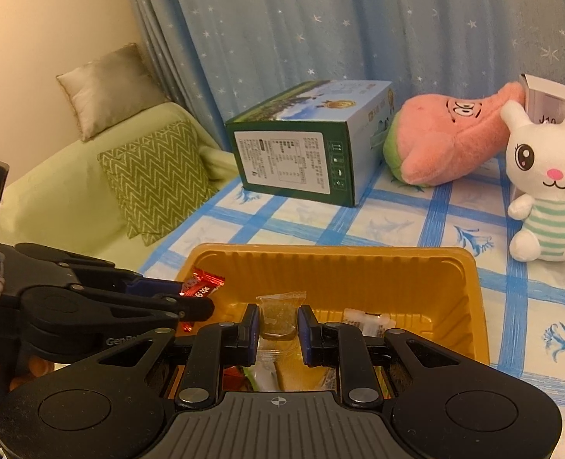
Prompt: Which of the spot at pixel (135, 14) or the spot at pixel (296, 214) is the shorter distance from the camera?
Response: spot at pixel (296, 214)

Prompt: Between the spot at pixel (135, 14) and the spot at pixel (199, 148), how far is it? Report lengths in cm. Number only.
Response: 83.5

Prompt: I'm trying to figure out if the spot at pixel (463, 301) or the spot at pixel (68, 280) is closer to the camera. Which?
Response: spot at pixel (68, 280)

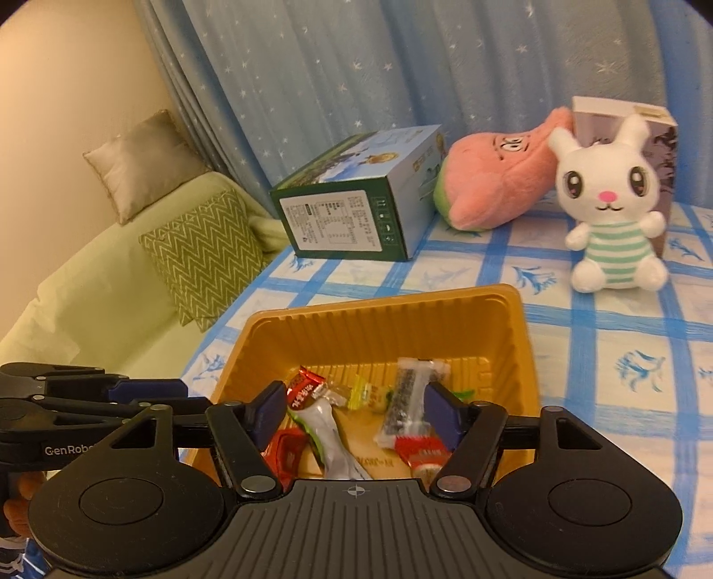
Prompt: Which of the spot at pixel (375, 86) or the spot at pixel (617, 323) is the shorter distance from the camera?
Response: spot at pixel (617, 323)

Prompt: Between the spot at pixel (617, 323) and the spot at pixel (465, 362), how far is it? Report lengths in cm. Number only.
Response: 17.2

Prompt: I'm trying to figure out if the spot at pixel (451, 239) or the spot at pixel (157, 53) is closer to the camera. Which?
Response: spot at pixel (451, 239)

